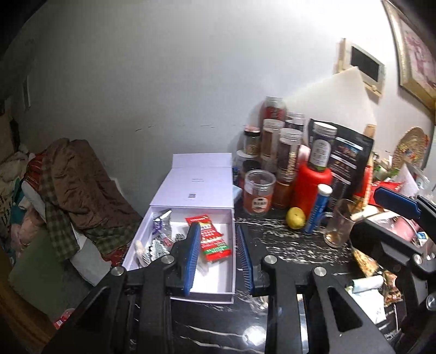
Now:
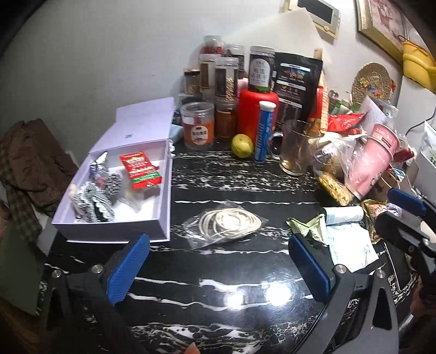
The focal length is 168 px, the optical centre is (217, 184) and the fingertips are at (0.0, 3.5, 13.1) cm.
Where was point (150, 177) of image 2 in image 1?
[220, 249]
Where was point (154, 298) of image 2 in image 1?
[216, 345]
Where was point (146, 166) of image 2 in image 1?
[215, 236]
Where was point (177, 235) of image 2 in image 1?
[240, 299]
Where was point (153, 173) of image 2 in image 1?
[223, 245]
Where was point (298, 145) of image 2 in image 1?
[343, 224]
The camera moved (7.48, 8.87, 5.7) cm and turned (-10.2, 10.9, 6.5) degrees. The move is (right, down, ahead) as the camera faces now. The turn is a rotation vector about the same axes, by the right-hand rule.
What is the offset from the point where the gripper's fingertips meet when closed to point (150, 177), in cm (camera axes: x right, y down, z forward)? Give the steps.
Match in image 1: (220, 249)
Lens distortion: too large to triangulate
Depth ≈ 28.2 cm
Right of the camera ≈ -12.0 cm
Down from the camera ≈ -1.2 cm
From the fingertips = (right, down, depth) − fingertips = (-12.0, -1.2, 28.2) − (0.0, 3.5, 13.1) = (-12.0, -4.7, 15.1) cm
Between the fingers? no
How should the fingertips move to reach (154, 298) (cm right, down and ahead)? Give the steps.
Match in image 1: (216, 345)
Lens distortion: too large to triangulate
Depth ≈ 17.6 cm
Right of the camera ≈ -8.6 cm
Down from the camera ≈ 15.5 cm
From the fingertips = (right, down, depth) − fingertips = (-8.6, 15.5, 17.6) − (0.0, 3.5, 13.1) = (-8.6, 12.0, 4.5) cm
Between the fingers? no
